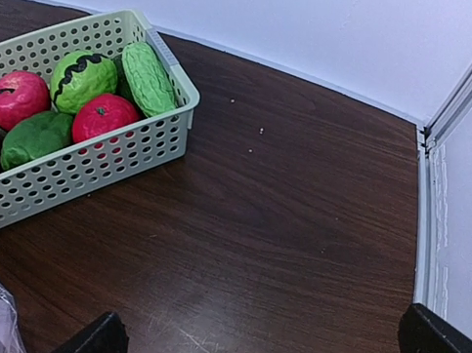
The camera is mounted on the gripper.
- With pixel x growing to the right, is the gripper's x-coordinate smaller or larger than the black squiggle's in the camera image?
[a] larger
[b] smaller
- a
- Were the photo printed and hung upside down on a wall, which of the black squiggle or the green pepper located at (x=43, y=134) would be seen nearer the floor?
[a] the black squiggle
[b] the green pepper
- a
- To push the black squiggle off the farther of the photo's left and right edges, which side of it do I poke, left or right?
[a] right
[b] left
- b
